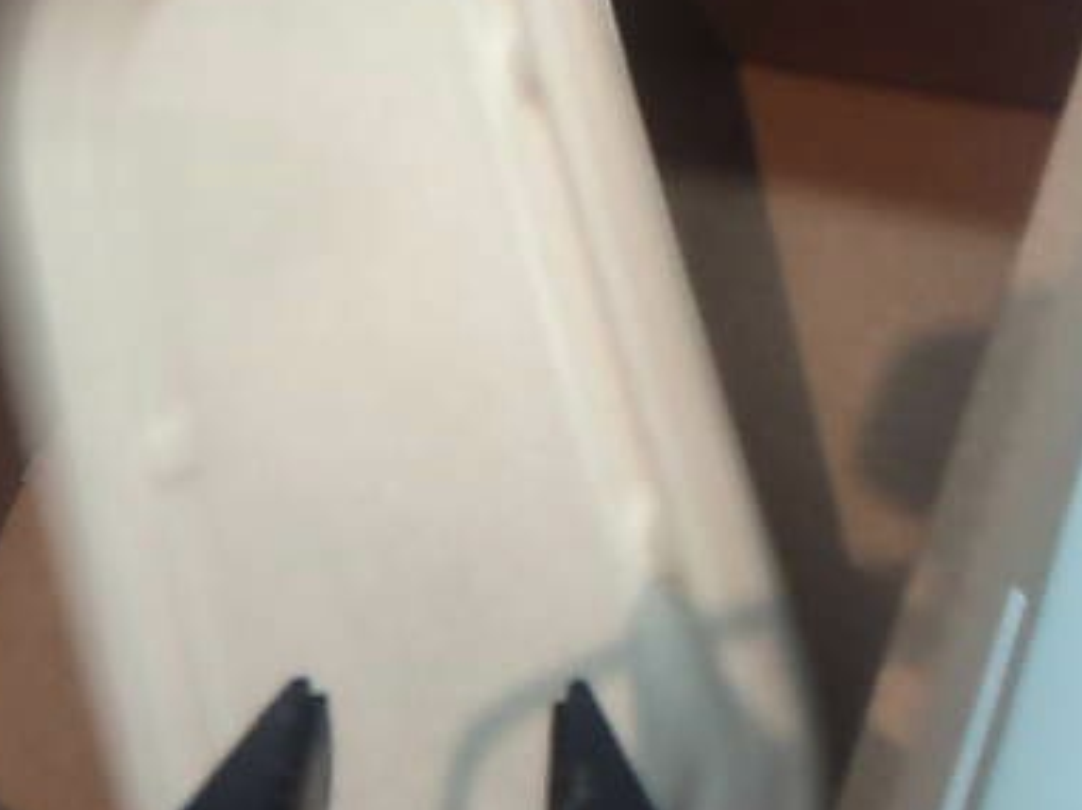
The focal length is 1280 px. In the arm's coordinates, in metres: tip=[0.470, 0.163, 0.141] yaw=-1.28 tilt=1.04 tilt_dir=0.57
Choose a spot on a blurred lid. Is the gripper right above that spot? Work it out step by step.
Blurred lid: pixel (349, 344)
Going straight down, the gripper lands at: (751, 770)
Error right in the picture ≈ -0.061 m
Error up in the picture ≈ 0.060 m
Picture right, in the arm's axes = (cos(yaw), sin(yaw)) = (cos(-1.28), sin(-1.28)) = (0.287, -0.958)
Picture up, in the arm's axes = (-sin(yaw), cos(yaw)) = (0.958, 0.287)
Move = error right * picture right + error up * picture up = -0.061 * (0.287, -0.958) + 0.060 * (0.958, 0.287) = (0.040, 0.076) m
Goal = tip + move = (0.470, 0.163) + (0.040, 0.076) = (0.510, 0.239) m
Length of the move = sqrt(0.040^2 + 0.076^2) = 0.086 m
Lined up (within 0.02 m)? 0.086 >= 0.02, so no
